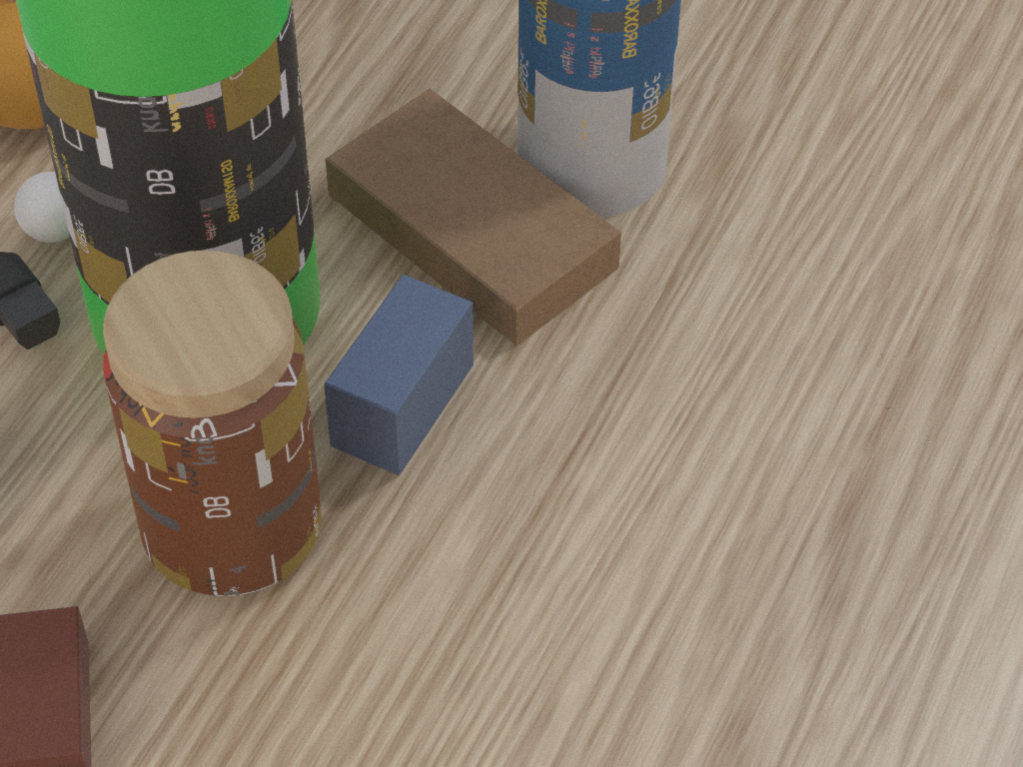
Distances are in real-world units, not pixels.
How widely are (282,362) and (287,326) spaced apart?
1.1cm

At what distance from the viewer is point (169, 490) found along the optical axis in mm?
720

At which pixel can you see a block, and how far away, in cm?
[400, 375], 78.3 cm

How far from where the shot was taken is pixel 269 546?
2.462 ft

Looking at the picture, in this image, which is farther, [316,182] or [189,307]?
[316,182]

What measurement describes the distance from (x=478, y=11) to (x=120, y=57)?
28.8 centimetres

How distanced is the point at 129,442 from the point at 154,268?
0.185 ft

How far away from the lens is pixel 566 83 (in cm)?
82.5

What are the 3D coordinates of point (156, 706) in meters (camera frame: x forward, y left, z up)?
(0.746, 0.119, -0.108)

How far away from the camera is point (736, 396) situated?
827 mm

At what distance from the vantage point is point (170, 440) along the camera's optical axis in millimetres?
696

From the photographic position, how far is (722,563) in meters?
0.782

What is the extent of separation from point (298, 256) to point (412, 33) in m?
0.176

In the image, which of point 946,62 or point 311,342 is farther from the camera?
point 946,62

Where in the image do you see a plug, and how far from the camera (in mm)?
(25, 304), 830 mm

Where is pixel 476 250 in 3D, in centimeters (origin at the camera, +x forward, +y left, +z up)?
(84.0, 1.3, 5.0)

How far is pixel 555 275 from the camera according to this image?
833 mm

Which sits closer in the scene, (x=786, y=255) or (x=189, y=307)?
(x=189, y=307)

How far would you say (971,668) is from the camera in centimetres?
75.7
